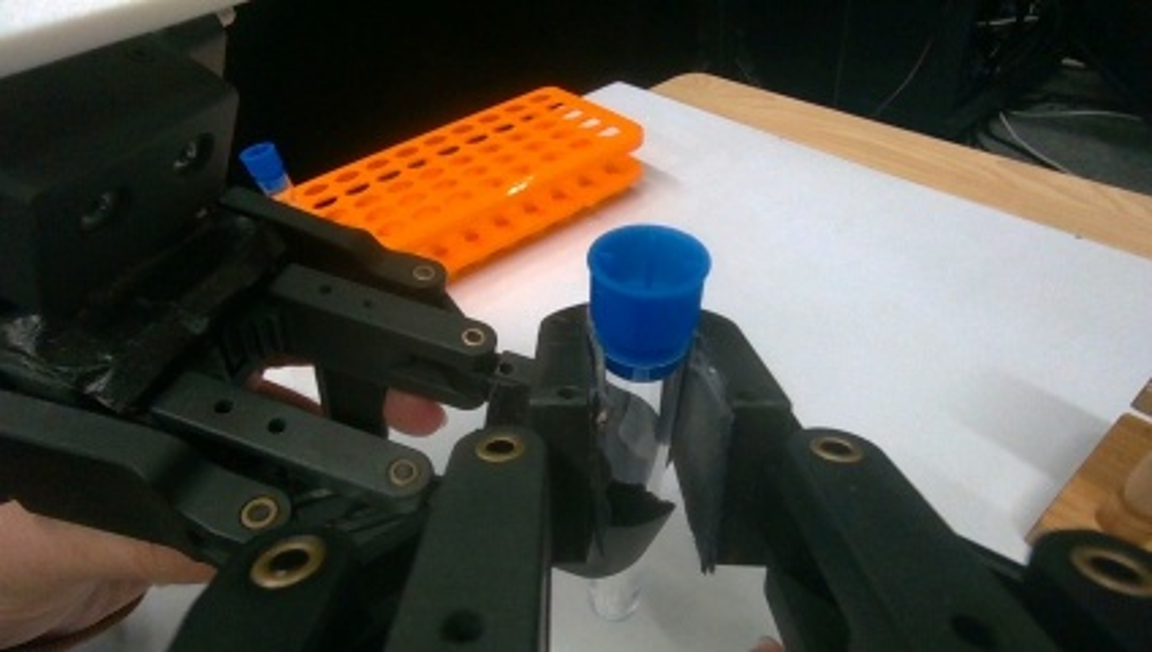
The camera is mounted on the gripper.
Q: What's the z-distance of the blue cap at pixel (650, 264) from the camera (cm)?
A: 6.9
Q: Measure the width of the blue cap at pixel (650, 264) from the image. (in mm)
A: 12
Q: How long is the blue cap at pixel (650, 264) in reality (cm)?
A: 1.8
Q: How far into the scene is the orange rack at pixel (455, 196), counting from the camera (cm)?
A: 36.3
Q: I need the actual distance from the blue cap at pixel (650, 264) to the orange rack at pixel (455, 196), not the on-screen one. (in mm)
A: 314
